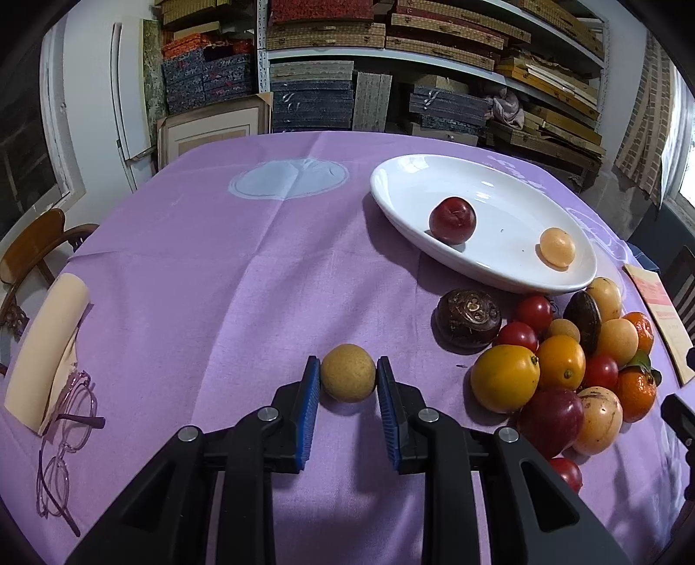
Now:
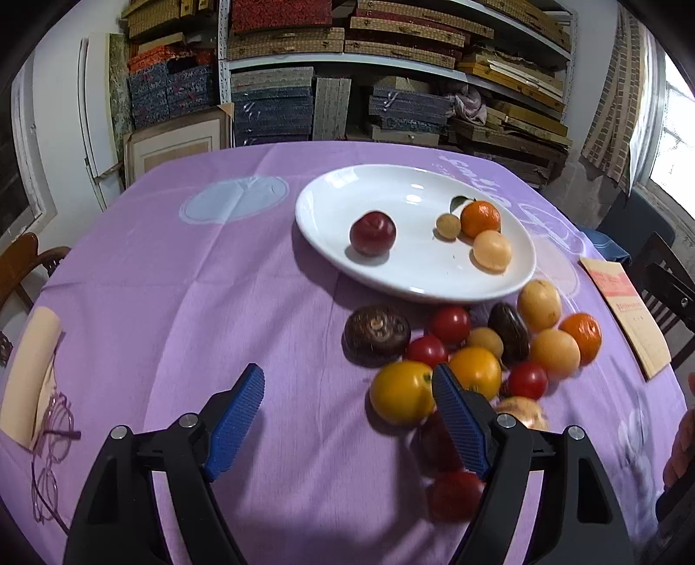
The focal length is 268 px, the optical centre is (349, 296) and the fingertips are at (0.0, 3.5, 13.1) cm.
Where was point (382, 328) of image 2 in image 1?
[479, 311]
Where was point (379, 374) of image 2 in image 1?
[480, 358]
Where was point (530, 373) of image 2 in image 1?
[604, 365]
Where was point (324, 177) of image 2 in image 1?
[395, 160]
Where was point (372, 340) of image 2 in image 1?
[470, 322]
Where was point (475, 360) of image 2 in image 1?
[568, 347]
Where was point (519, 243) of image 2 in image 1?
[580, 243]
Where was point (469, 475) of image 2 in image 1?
[565, 461]
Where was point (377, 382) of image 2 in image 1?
[481, 366]
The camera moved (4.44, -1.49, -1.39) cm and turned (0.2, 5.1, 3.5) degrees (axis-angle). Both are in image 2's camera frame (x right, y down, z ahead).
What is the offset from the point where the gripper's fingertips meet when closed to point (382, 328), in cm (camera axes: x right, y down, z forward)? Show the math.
Same point in image 1: (479, 311)
Lens distortion: too large to triangulate
Depth ≈ 16.9 cm
Right of the camera = (x - centre x) · depth / focal length = (382 - 349) · 16.9 / 268 = 2.1 cm
Down from the camera = (y - centre y) · depth / focal length = (328 - 296) · 16.9 / 268 = 2.0 cm
From the fingertips = (right, down, depth) - fingertips = (2.1, 2.0, 16.9) - (0.0, 3.5, 13.1) = (2.1, -1.5, 3.8) cm
Between the fingers? no
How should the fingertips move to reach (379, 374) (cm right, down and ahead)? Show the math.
Same point in image 1: (480, 358)
Lens distortion: too large to triangulate
Depth ≈ 14.1 cm
Right of the camera ≈ 1.6 cm
Down from the camera ≈ 4.3 cm
From the fingertips = (right, down, depth) - fingertips = (1.6, 4.3, 14.1) - (0.0, 3.5, 13.1) = (1.6, 0.8, 1.0) cm
Between the fingers? maybe
